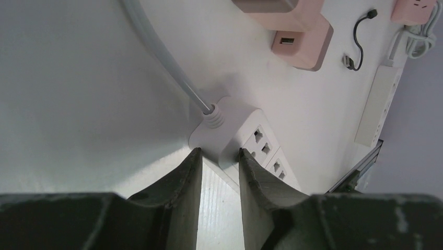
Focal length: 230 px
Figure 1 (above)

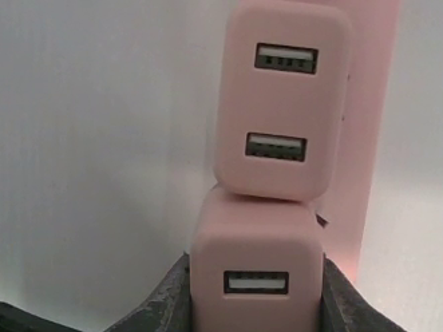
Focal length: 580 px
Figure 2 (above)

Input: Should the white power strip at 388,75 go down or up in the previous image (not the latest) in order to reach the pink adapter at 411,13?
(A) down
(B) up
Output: (B)
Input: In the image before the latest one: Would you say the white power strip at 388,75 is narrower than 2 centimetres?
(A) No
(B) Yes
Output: (A)
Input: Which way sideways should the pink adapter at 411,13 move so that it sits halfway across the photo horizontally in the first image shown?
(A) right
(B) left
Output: (B)
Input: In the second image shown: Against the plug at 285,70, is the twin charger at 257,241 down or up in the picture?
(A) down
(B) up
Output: (A)
